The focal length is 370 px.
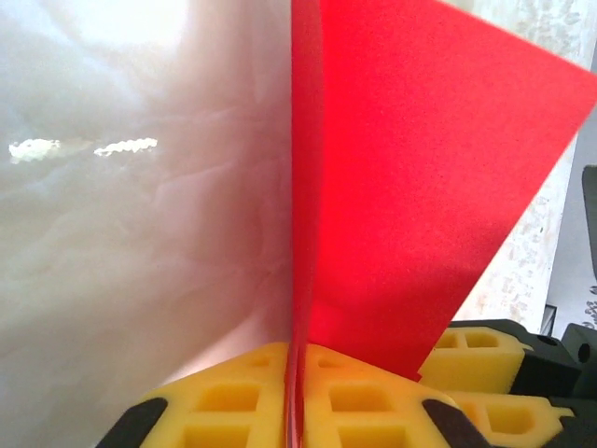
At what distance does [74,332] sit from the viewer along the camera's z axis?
75mm

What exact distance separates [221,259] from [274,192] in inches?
0.97

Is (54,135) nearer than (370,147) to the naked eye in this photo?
Yes

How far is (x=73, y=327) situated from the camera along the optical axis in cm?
7.5

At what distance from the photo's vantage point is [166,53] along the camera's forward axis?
7.7 centimetres

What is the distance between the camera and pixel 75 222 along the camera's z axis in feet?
0.234

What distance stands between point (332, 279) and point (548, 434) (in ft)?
0.188

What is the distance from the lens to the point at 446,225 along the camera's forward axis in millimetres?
96

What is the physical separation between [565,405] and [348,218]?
0.211 feet

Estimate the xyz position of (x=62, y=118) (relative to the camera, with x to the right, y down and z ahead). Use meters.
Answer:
(-0.042, -0.020, 0.066)

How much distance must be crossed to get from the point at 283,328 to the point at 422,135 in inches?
2.85

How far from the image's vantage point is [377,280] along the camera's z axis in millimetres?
103

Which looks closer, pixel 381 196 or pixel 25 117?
pixel 25 117

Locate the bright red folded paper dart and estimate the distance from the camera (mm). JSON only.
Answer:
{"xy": [410, 167], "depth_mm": 92}

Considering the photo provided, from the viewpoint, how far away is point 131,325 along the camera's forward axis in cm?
8.4

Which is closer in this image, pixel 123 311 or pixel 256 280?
pixel 123 311

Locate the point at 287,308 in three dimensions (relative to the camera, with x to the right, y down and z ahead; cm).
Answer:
(-0.2, 2.6, 12.0)

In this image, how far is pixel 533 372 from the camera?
10.5 centimetres
